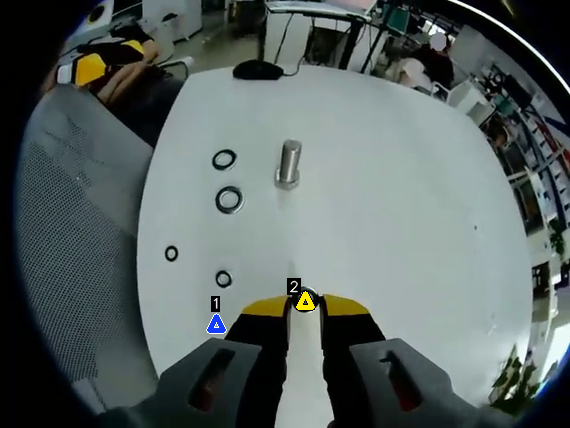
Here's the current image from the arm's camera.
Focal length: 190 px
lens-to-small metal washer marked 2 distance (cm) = 12.1
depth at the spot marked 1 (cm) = 16.4
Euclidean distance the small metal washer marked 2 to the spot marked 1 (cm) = 11.7
